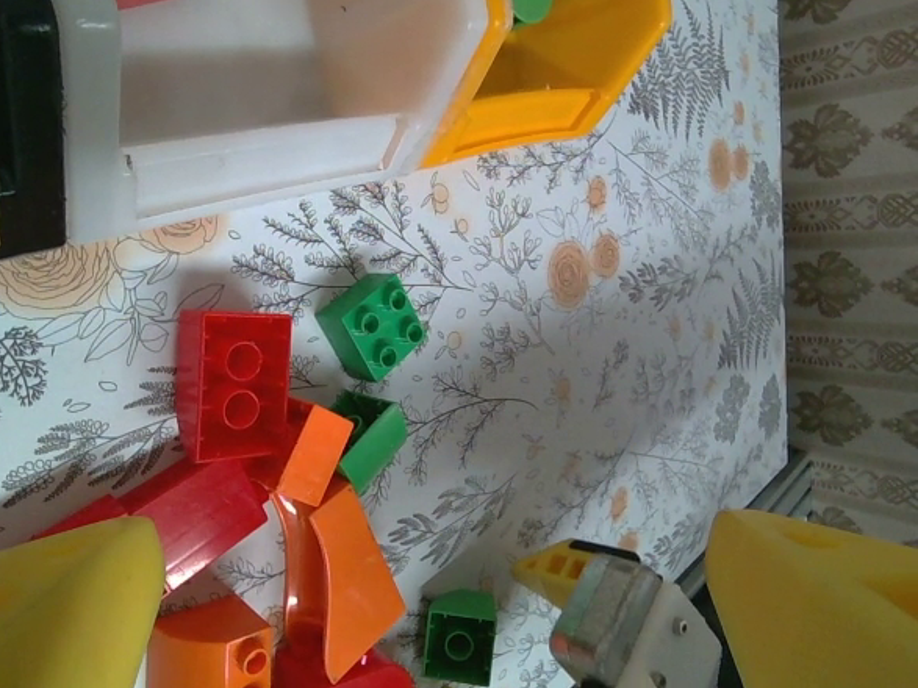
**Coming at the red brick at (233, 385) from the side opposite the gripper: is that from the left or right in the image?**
left

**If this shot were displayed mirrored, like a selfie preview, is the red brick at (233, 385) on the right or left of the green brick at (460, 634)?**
right

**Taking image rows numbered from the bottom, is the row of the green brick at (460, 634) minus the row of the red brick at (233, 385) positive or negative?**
negative

